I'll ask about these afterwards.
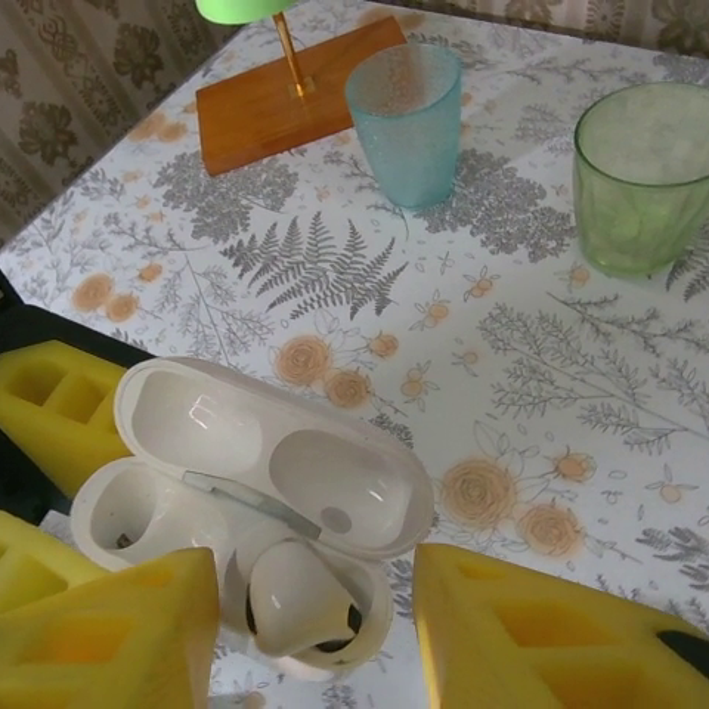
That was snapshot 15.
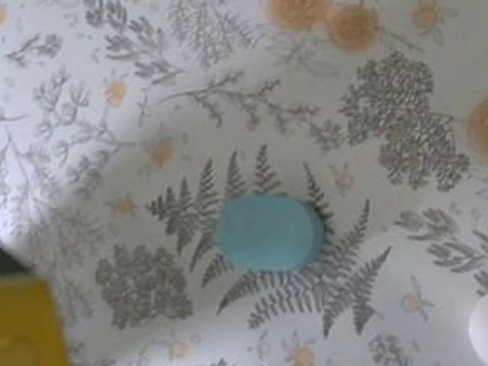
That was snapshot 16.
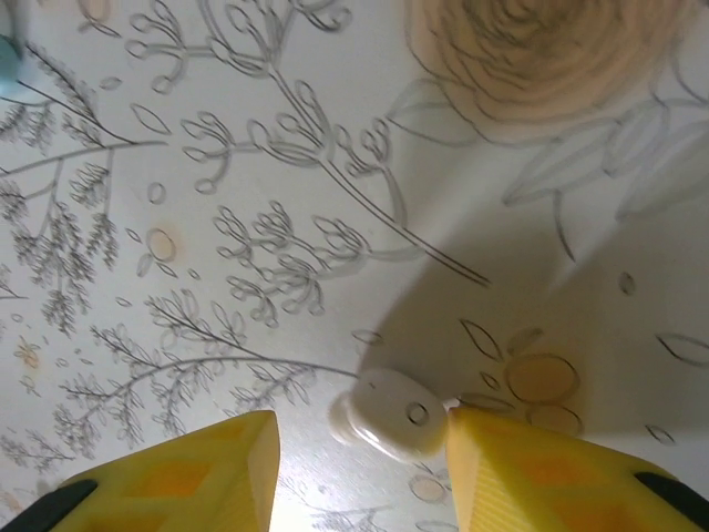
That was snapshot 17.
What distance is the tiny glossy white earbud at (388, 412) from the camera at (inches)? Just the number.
3
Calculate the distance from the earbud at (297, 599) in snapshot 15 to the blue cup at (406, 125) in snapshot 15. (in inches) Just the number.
13
